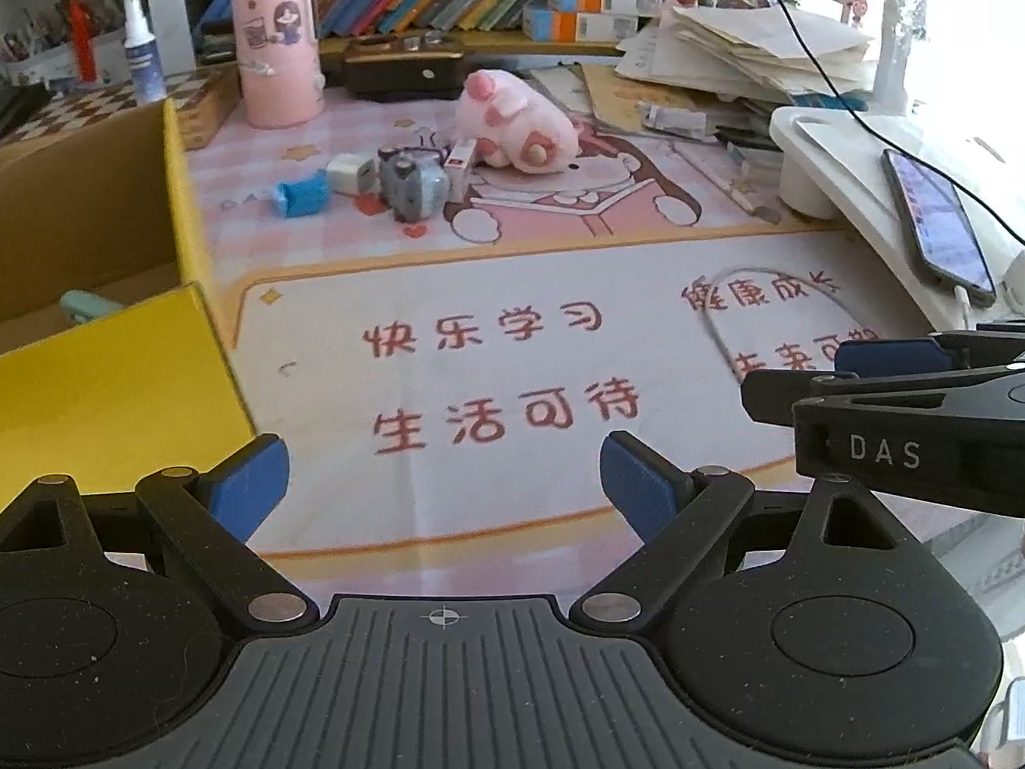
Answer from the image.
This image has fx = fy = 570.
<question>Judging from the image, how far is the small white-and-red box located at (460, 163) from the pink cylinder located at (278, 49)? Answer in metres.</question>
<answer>0.23 m</answer>
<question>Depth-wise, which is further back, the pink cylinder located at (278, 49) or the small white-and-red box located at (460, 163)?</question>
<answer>the pink cylinder</answer>
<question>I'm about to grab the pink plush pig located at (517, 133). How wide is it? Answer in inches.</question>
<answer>4 in</answer>
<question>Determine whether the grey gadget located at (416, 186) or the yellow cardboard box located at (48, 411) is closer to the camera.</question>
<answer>the yellow cardboard box</answer>
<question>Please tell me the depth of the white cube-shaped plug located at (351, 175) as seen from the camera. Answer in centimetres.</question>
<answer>42 cm</answer>
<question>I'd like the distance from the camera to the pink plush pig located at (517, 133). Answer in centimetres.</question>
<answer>42 cm</answer>
